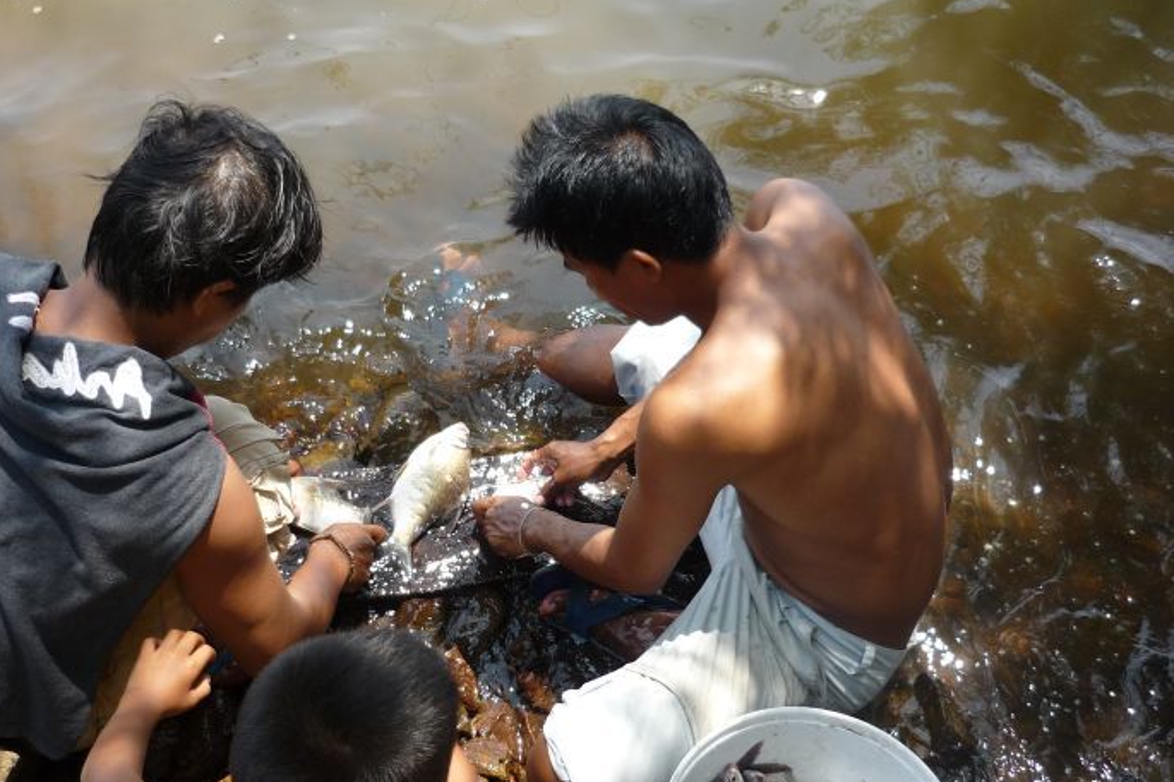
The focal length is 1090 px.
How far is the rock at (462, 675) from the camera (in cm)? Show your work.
Edges: (453, 645), (476, 713)
Physical size ≈ 26.6 cm
Size in the image = √((476 - 453)² + (713 - 645)²) = 72 px
Distance = focal length × physical size / size in the image = 1090 × 26.6 / 72 = 402.7 cm
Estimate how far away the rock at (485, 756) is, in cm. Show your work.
Edges: (467, 756), (513, 756)
Physical size ≈ 16.1 cm
Size in the image = 513 - 467 = 46 px
Distance = focal length × physical size / size in the image = 1090 × 16.1 / 46 = 381.5 cm
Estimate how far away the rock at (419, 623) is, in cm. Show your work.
Edges: (392, 621), (444, 621)
Physical size ≈ 20.0 cm
Size in the image = 444 - 392 = 52 px
Distance = focal length × physical size / size in the image = 1090 × 20.0 / 52 = 419.2 cm
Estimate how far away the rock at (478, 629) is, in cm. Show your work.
Edges: (476, 589), (476, 664)
Physical size ≈ 28.7 cm
Size in the image = 664 - 589 = 75 px
Distance = focal length × physical size / size in the image = 1090 × 28.7 / 75 = 417.1 cm
